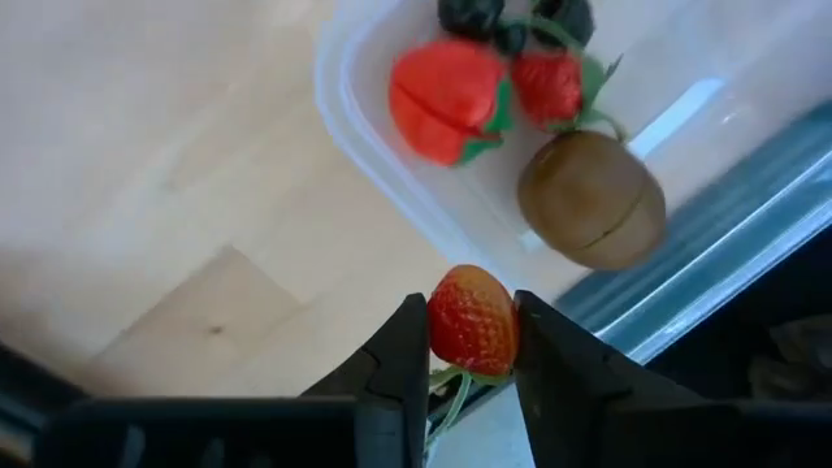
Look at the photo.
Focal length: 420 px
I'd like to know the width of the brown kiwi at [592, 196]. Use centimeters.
The brown kiwi at [592, 196]: about 6.4cm.

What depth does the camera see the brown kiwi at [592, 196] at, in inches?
I'd estimate 6.6in.

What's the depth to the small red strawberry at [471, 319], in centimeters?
It's about 9.0cm away.

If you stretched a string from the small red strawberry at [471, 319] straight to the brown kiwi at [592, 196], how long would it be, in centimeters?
Around 10.2cm.

